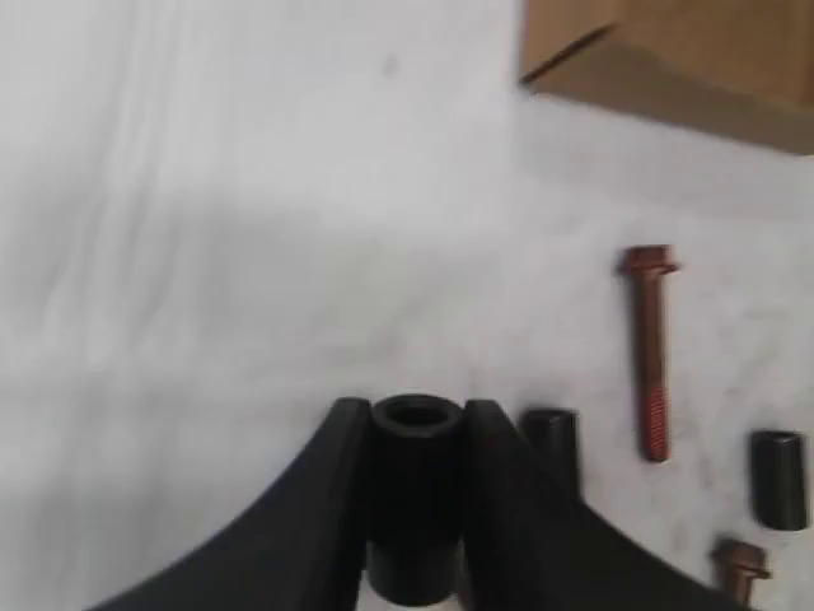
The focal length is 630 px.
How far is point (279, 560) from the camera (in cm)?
6.7
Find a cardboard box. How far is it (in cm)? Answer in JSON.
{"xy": [721, 66], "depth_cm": 24.7}
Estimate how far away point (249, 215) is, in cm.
17.4
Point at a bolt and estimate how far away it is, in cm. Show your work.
Location: (645, 264)
Opposite edges: (651, 246), (651, 461)
Size in pixels = 461 - 246 = 215 px
True size ≈ 7.5 cm
Distance = focal length * true size / size in pixels = 630 * 7.5 / 215 = 22.0 cm
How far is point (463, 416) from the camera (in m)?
0.11
